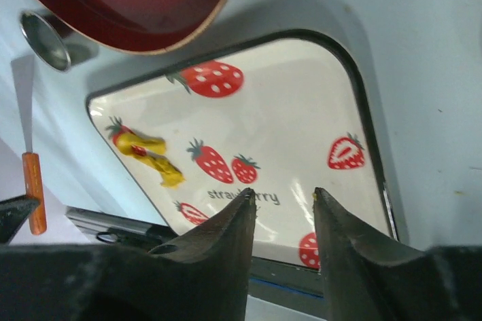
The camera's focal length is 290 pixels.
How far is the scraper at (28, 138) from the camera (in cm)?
39.9
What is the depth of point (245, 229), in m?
0.112
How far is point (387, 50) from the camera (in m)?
0.181
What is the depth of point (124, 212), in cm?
56.9
